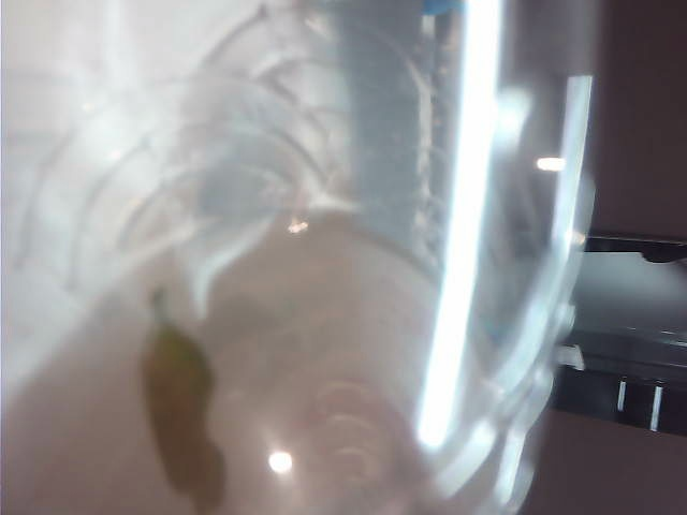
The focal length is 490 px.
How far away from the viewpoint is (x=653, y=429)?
54.1 cm

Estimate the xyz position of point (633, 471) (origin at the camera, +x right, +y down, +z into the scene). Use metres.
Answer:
(0.325, 0.247, 0.559)

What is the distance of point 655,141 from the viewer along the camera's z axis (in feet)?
1.571

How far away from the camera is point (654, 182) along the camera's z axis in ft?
1.597

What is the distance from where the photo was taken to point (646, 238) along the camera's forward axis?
0.502 m

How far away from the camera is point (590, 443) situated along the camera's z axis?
0.578 m

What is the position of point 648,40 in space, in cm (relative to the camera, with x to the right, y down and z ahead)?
(28.5, -20.6, 46.5)

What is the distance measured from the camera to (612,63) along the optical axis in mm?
484

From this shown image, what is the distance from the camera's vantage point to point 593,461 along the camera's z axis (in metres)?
0.582

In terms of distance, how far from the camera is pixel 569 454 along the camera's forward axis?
1.951 feet

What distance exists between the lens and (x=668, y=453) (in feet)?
1.756

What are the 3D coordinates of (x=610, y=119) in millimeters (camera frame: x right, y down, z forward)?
(263, -138, 495)
